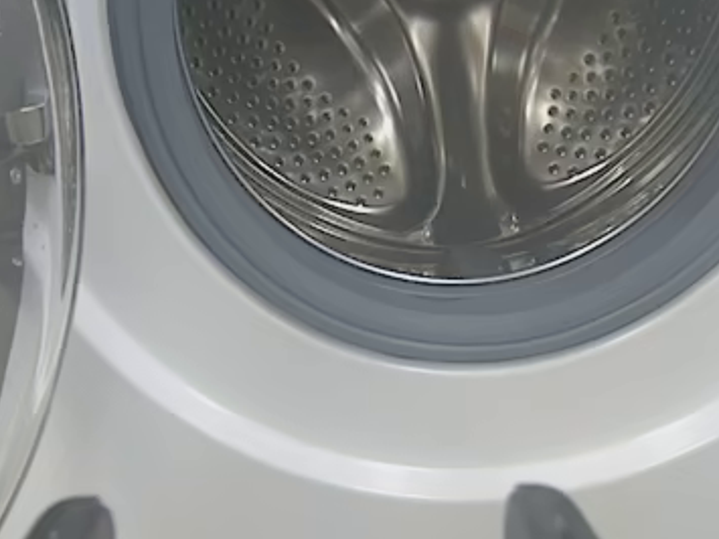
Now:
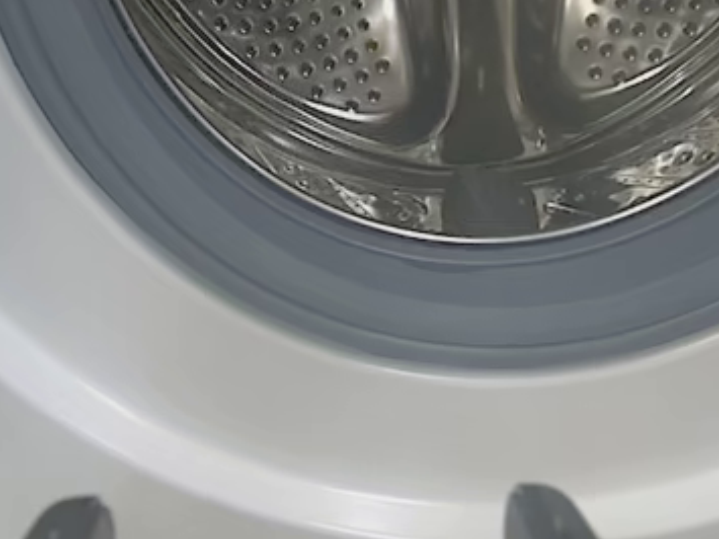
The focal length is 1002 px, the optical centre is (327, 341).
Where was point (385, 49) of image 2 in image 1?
[387, 157]
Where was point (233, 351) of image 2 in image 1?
[291, 356]
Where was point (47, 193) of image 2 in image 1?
[165, 243]
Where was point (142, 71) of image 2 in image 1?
[231, 159]
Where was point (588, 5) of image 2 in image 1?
[544, 117]
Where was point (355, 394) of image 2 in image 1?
[378, 386]
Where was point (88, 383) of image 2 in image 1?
[186, 384]
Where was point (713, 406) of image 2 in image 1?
[637, 385]
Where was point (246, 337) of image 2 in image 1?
[300, 345]
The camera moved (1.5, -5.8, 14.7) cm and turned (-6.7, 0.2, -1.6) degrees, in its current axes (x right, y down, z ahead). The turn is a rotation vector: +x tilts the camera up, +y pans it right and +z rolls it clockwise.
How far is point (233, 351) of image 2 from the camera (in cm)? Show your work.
Match in image 1: (291, 356)
Lens distortion: small
Without the rotation = (291, 356) rotated by (6.7, -0.2, 1.6) degrees = (289, 237)
Parallax in y = 237 - 351 = -114 px
Pixels from centre = 237 - 341 = -104 px
Depth = (focal length · move down - pixels from centre · move ahead) / parallax = (1002 · (-5.8) - (-104) · 14.7) / (-114) = (-5811.6 - (-1528.8)) / (-114) = -4282.8 / (-114) = 37.6 cm
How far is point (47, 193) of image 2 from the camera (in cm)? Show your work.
Match in image 1: (165, 243)
Lens distortion: small
Without the rotation = (165, 243) rotated by (6.7, -0.2, 1.6) degrees = (163, 118)
Parallax in x = 163 - 47 = 116 px
Pixels from centre = 163 - 327 = -164 px
Depth = (focal length · move right - pixels from centre · move ahead) / parallax = (1002 · 1.5 - (-164) · 14.7) / 116 = (1503 - (-2410.8)) / 116 = 3913.8 / 116 = 33.7 cm
